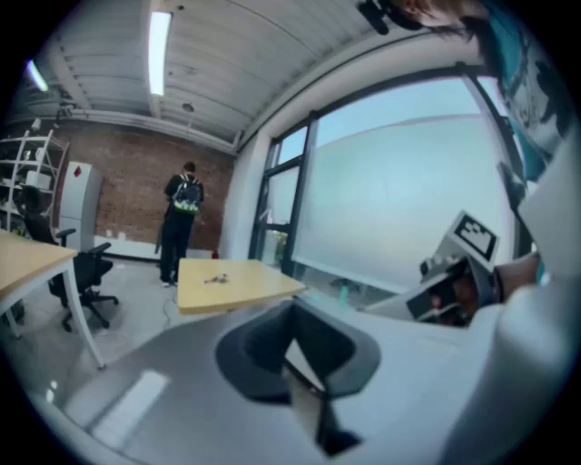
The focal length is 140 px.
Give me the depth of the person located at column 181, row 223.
147.4 centimeters.
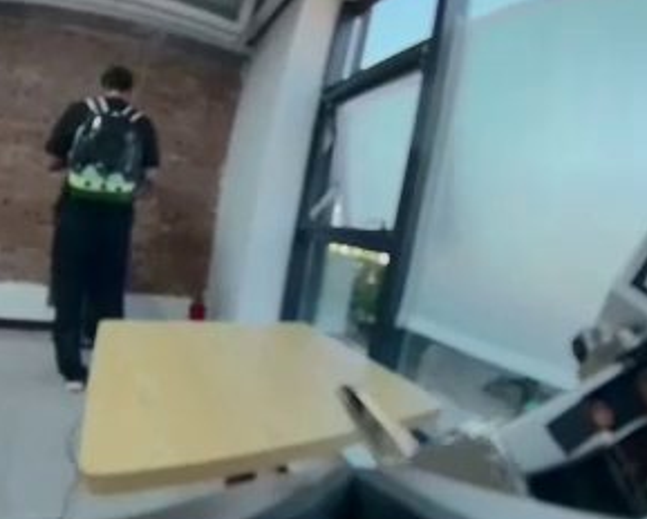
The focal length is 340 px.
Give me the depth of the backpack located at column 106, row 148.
145.0 centimeters.
